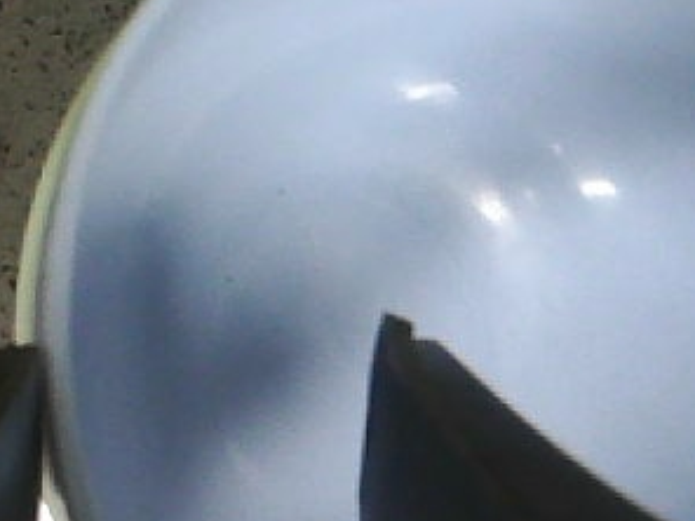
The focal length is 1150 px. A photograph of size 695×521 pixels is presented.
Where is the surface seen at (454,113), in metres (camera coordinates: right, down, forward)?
(0.019, -0.026, 0.205)

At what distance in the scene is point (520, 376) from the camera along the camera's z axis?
8.53 inches

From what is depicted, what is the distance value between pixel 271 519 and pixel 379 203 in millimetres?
57

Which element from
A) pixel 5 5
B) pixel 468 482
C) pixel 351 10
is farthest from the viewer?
pixel 5 5

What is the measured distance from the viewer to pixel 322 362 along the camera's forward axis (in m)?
0.204

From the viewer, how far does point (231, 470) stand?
0.193m

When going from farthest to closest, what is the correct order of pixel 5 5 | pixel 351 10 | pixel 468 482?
pixel 5 5 → pixel 351 10 → pixel 468 482

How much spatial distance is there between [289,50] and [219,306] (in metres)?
0.045

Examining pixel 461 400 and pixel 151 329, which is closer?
pixel 461 400

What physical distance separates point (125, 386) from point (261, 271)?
0.035 metres

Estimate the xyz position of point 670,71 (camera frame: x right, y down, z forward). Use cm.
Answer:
(5.1, -3.1, 19.1)

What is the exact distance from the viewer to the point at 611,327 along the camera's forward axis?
214 millimetres

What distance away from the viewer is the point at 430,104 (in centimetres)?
20.3

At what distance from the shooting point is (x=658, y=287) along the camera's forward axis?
210mm

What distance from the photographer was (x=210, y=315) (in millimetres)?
193

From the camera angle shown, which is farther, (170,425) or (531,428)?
(170,425)

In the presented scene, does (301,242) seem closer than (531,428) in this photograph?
No

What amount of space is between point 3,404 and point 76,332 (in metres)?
0.058

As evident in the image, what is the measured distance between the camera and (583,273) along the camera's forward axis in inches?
8.40

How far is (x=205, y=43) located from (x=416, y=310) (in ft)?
0.231

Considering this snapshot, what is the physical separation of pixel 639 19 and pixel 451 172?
0.042 meters

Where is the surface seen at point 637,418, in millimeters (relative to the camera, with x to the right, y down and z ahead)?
(50, 27, 212)

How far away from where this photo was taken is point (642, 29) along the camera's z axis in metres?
0.187
